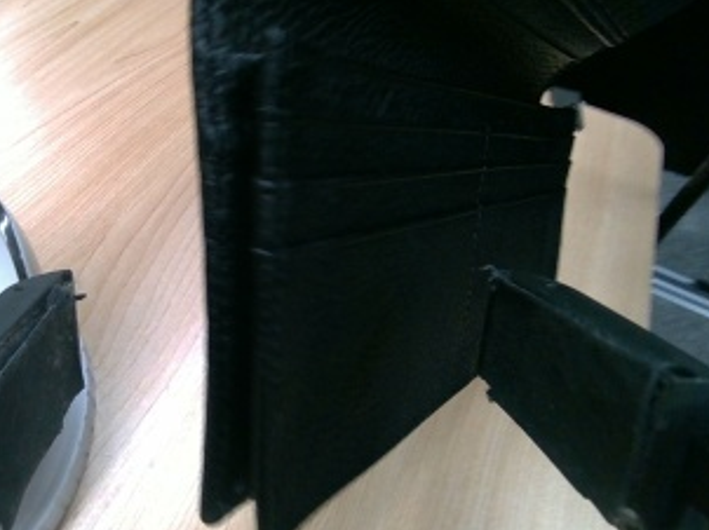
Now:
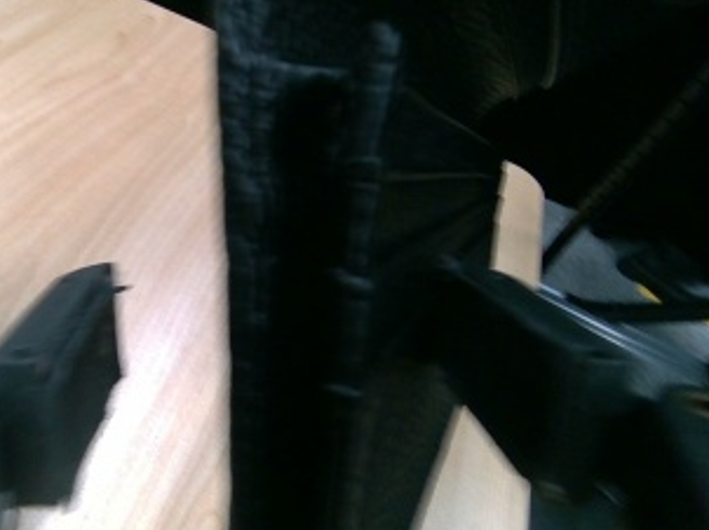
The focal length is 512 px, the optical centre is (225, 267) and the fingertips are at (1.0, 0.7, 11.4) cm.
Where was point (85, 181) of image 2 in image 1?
[155, 149]
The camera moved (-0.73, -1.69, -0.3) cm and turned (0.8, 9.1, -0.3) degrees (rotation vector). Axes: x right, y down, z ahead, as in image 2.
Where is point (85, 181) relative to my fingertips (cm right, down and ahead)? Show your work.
Match in image 1: (155, 149)
Lens distortion: small
Without the rotation = (155, 149) rotated by (-0.8, -9.1, 0.3) degrees = (71, 152)
Parallax in y = 152 − 181 = -29 px
Pixels from centre = 152 − 267 = -115 px
Depth = (focal length × move down − pixels from centre × move ahead) / parallax = (512 × (-1.69) − (-115) × (-0.3)) / (-29) = (-865.28 − 34.5) / (-29) = -899.78 / (-29) = 31.0 cm
Right of the camera = (x − centre x) × depth / focal length = (85 − 225) × 31.0 / 512 = -8.5 cm
Down from the camera = (y − centre y) × depth / focal length = (181 − 267) × 31.0 / 512 = -5.2 cm
Offset = (right, down, depth) − fingertips = (-8.5, -5.2, 31.0) − (1.0, 0.7, 11.4) = (-9.5, -5.9, 19.6) cm
Would the fingertips close on that exact spot? no
